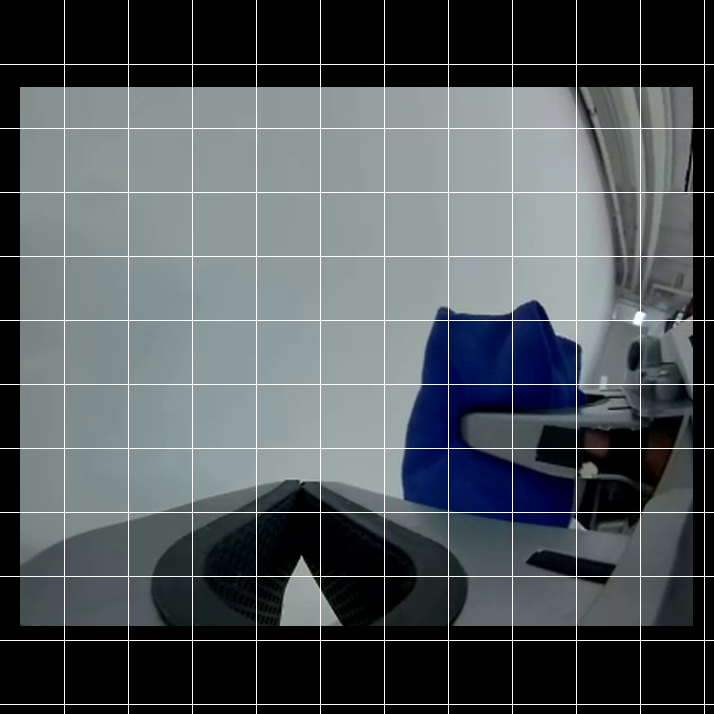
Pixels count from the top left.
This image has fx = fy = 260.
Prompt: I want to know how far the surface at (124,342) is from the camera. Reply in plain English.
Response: The distance from the camera to the surface at (124,342) is 0.211 m.

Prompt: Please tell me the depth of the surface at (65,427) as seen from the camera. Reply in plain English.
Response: In this image, the depth of the surface at (65,427) is roughly 0.185 m.

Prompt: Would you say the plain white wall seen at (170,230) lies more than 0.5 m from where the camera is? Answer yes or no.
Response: no

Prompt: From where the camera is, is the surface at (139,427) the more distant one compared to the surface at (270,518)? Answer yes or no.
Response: yes

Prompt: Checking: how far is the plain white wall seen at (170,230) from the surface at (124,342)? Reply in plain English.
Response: Measured in 3D, the distance from the plain white wall seen at (170,230) to the surface at (124,342) is 0.138 m.

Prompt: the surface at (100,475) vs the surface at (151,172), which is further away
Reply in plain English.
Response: Comparing the surface at (100,475) with the surface at (151,172), the object at greater depth is the surface at (100,475).

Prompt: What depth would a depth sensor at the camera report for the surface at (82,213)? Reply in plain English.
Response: From the viewpoint of this photo, the surface at (82,213) is 0.148 m away.

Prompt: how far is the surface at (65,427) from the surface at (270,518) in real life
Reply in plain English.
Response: The real-world distance between the surface at (270,518) and the surface at (65,427) is approximately 0.347 m.

